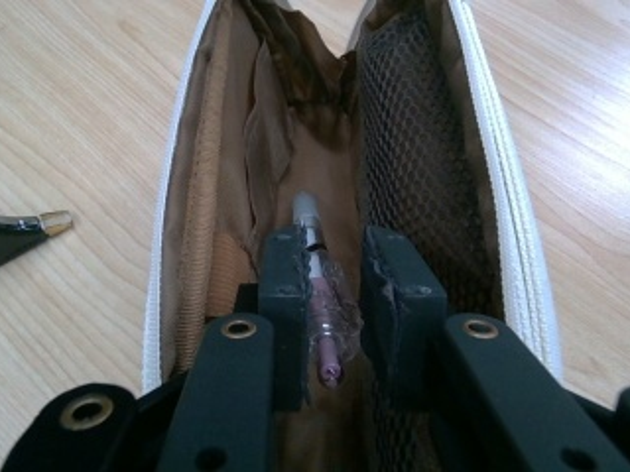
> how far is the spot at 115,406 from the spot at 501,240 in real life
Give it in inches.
3.2 in.
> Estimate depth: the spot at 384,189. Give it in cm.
15.8 cm.
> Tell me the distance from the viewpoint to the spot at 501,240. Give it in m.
0.095 m.
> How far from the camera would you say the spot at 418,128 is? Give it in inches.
5.8 in.
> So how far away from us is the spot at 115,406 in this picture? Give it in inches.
2.2 in.
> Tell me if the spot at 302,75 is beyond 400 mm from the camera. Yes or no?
No.
